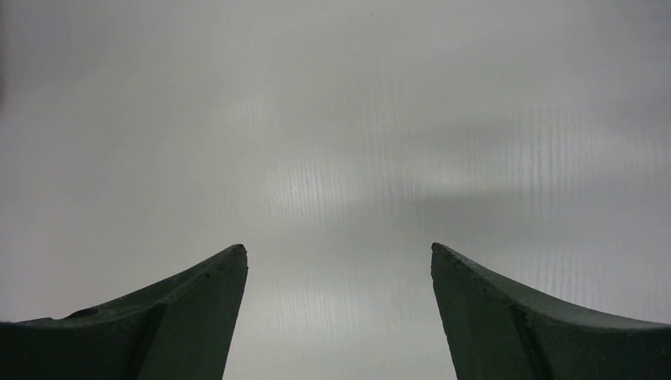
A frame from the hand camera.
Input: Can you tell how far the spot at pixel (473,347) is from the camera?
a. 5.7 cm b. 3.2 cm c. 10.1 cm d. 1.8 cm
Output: c
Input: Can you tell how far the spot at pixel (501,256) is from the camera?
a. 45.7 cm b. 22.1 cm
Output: b
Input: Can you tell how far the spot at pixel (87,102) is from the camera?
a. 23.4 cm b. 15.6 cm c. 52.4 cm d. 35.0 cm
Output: d
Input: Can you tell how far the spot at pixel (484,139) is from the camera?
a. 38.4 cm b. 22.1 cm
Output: b
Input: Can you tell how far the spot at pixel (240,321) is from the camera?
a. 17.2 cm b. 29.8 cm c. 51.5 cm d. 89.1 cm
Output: b
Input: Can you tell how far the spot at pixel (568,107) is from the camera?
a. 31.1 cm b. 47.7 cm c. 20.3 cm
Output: c
